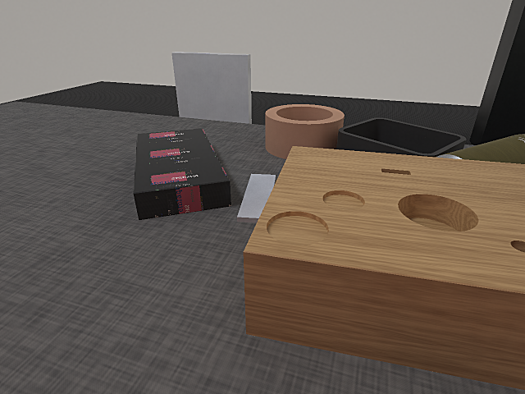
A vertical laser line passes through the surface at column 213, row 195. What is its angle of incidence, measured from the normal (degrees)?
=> 90°
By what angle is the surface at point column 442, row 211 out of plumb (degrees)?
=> 0°
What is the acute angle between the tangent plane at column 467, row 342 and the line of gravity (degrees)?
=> 0°
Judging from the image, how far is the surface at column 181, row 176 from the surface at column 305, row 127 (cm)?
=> 16.9cm
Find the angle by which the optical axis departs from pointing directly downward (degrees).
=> 62°
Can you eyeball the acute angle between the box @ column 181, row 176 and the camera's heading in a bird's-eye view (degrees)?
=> 17°
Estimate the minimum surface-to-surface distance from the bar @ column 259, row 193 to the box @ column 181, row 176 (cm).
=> 1.0cm
